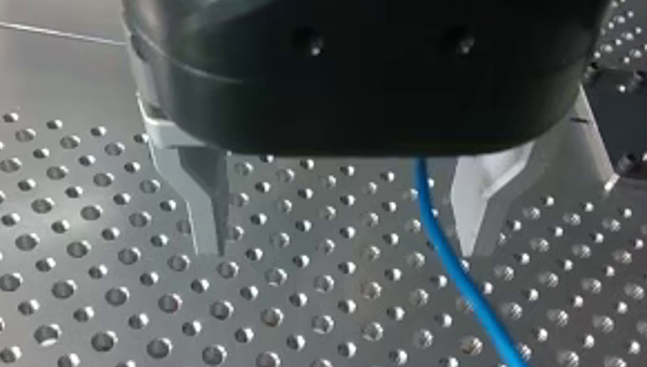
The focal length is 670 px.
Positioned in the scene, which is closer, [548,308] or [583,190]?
[548,308]

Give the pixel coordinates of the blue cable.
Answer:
(474,299)

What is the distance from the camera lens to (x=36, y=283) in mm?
253

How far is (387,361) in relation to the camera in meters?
0.257

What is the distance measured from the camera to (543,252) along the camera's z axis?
1.025 ft

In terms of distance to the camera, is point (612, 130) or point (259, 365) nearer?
point (259, 365)

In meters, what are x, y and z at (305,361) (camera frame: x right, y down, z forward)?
(-0.007, 0.067, 0.251)

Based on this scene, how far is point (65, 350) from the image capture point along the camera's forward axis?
0.775 feet

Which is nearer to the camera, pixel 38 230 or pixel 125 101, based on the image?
pixel 38 230

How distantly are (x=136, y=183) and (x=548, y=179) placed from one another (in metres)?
0.204

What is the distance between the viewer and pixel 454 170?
13.37 inches

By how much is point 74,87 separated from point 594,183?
0.267 metres

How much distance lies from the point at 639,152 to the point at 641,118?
3.3 cm

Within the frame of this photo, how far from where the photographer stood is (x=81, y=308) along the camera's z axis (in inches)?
9.81

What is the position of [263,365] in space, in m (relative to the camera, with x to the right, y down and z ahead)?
(-0.022, 0.068, 0.251)

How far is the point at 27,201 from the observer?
279mm

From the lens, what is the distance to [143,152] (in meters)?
0.311

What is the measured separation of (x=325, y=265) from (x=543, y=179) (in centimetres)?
13.3
